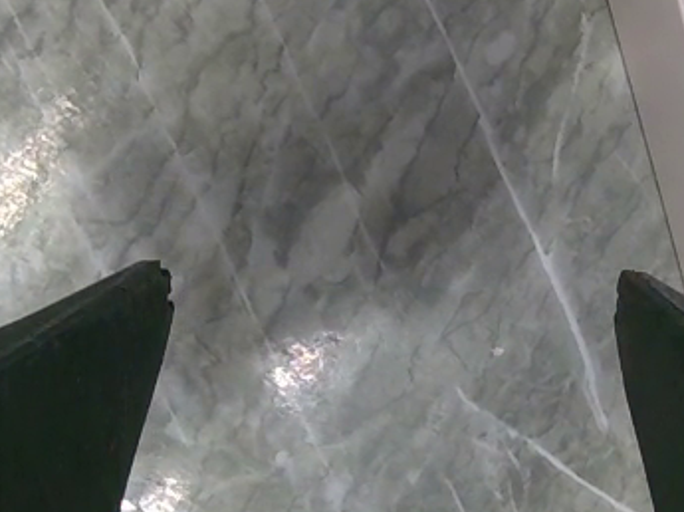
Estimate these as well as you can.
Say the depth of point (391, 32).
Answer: 8 inches or so.
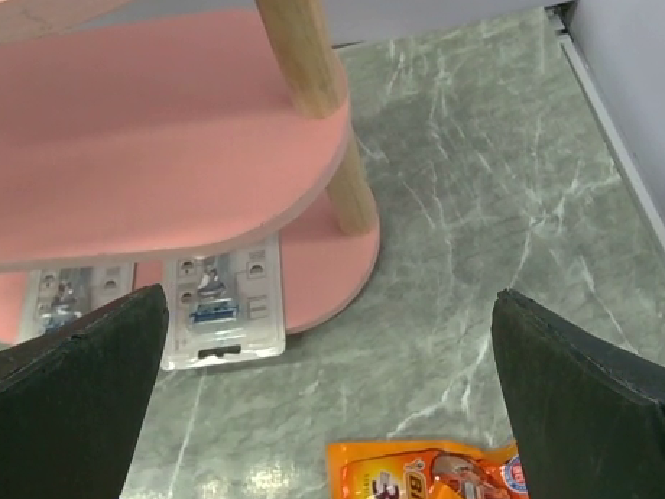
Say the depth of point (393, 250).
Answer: 20 inches or so.
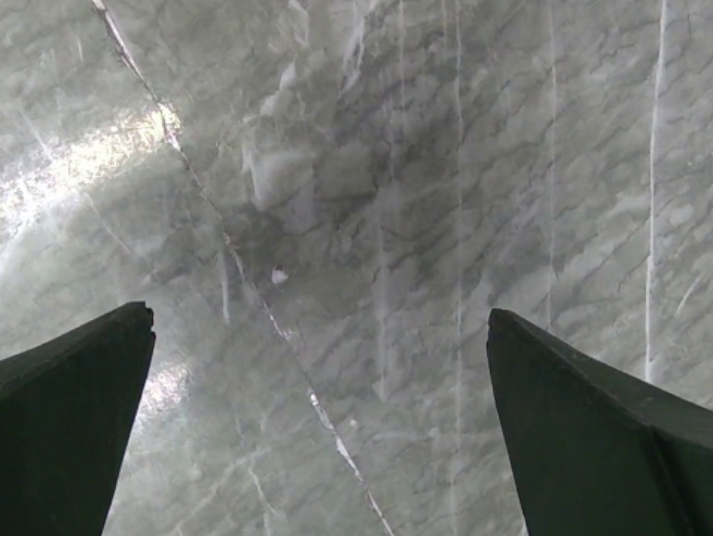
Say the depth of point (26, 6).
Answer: 6 inches or so.
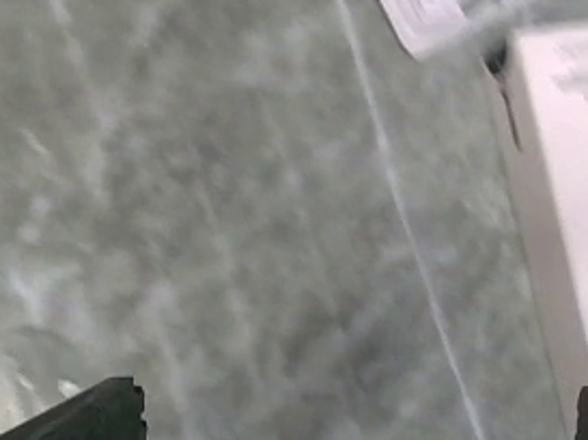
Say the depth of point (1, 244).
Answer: 12 inches or so.
